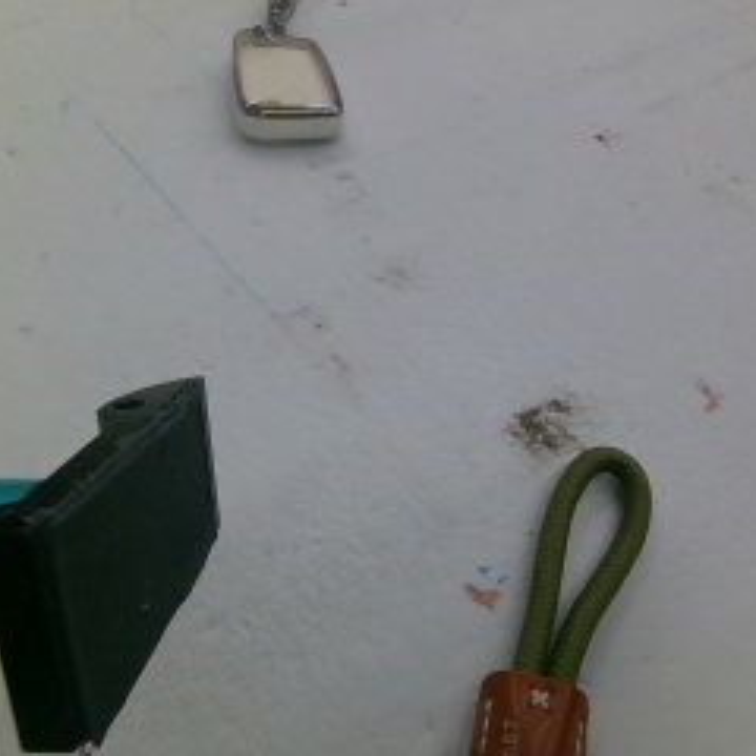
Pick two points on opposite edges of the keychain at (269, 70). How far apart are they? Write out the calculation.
True size ≈ 3.7 cm
Endpoints: (234, 70), (329, 70)
Size in the image = 329 − 234 = 95 px
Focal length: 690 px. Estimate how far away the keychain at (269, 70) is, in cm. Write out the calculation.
Distance from the camera = focal length × true size ÷ size in the image = 690 × 3.7 ÷ 95 = 26.9 cm
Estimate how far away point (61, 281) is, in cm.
21.0
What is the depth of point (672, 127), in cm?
30.7
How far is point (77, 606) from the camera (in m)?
0.065
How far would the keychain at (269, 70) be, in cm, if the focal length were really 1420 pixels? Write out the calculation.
Distance from the camera = focal length × true size ÷ size in the image = 1420 × 3.7 ÷ 95 = 55.3 cm
